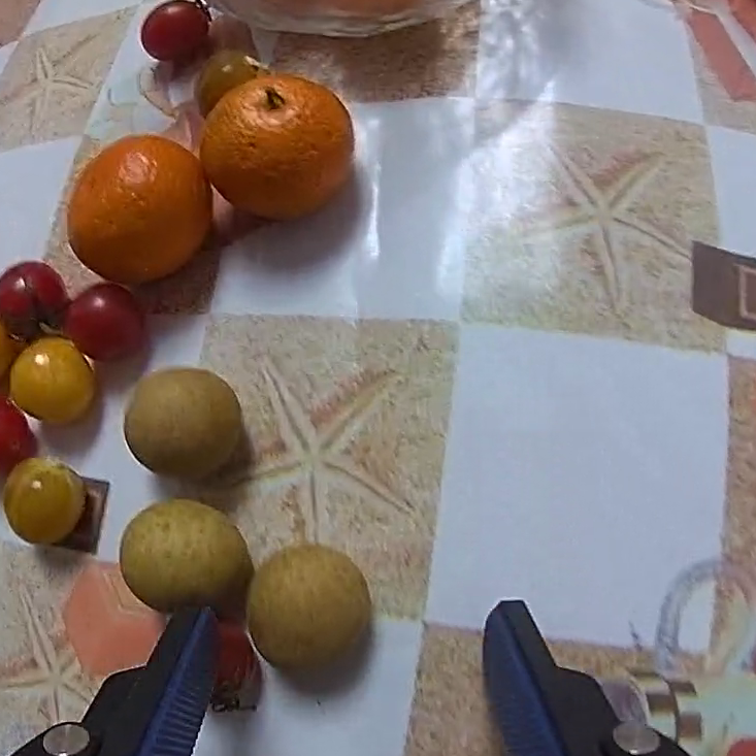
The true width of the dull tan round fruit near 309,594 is 2.4 cm.
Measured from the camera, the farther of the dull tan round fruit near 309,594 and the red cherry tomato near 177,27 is the red cherry tomato.
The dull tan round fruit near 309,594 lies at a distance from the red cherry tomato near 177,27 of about 17.1 cm.
